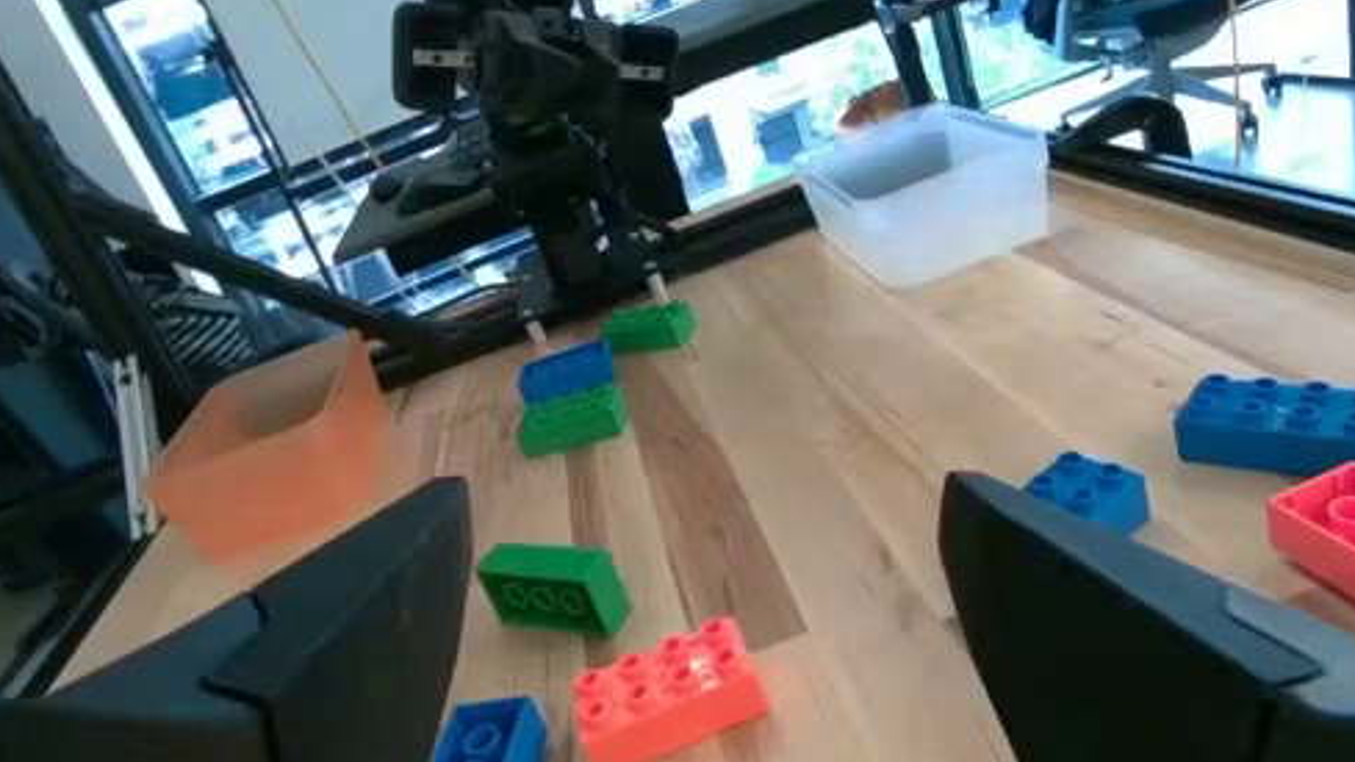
Planning a pinch grasp on the red block located at column 677, row 691: how wide is it? Report lengths in millimetres. Roughly is fine.
34 millimetres
Please tell me how long the red block located at column 677, row 691 is. Report lengths in millimetres. Roughly is fine.
64 millimetres
Which of the green block located at column 552, row 586 and the red block located at column 677, row 691 is at the greater distance from the camera?
The green block
distance from the red block located at column 677, row 691 to the blue block located at column 1267, row 425? Report lengths in millimetres. Roughly is fine.
235 millimetres
What's the camera's distance to the blue block located at column 1267, row 425? Report lengths in millimetres. Roughly is fine.
324 millimetres
